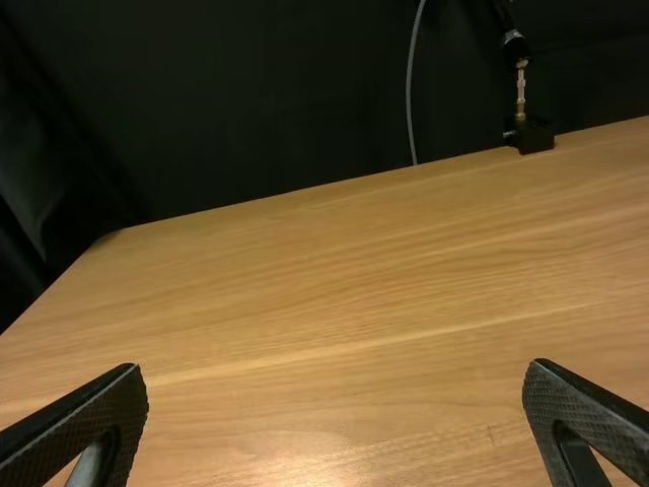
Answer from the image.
Q1. hey which is further back, pixel (x=456, y=387) or pixel (x=598, y=283)
Format: JSON
A1. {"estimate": "pixel (x=598, y=283)"}

Q2. hey which is further back, pixel (x=528, y=150) or pixel (x=61, y=129)
Format: JSON
A2. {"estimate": "pixel (x=61, y=129)"}

Q3. Compute the norm of the vector from pixel (x=598, y=283) to pixel (x=61, y=142). Answer in centimeters. Format: JSON
A3. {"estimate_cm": 74.9}

Q4. Distance, pixel (x=456, y=387) to pixel (x=528, y=150), in centimeters? Format: JSON
A4. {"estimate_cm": 41.1}

